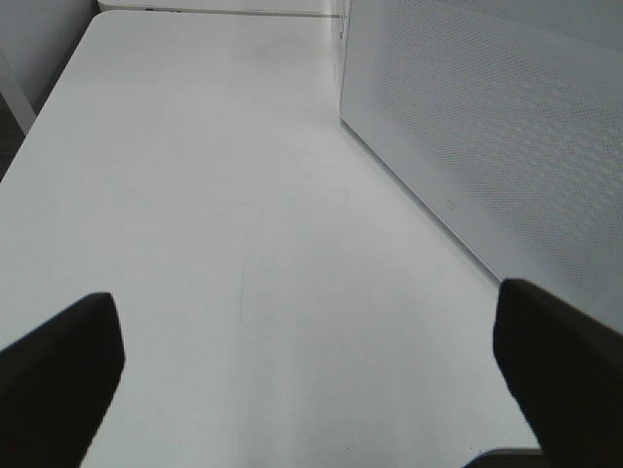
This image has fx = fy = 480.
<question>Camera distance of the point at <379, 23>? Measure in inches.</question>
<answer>16.4 in</answer>
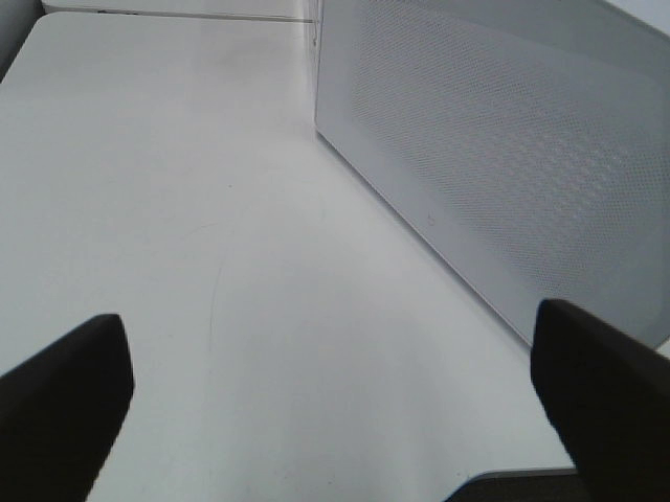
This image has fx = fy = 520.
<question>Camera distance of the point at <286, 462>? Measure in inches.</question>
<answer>13.1 in</answer>
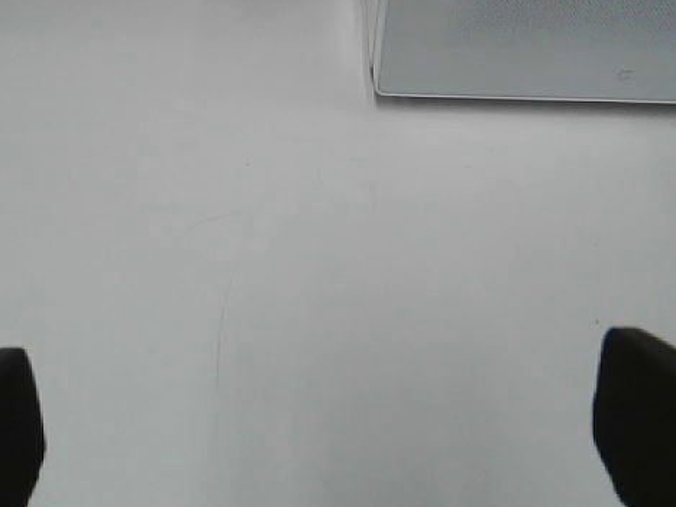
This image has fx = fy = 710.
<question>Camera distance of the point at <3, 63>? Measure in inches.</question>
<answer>21.1 in</answer>
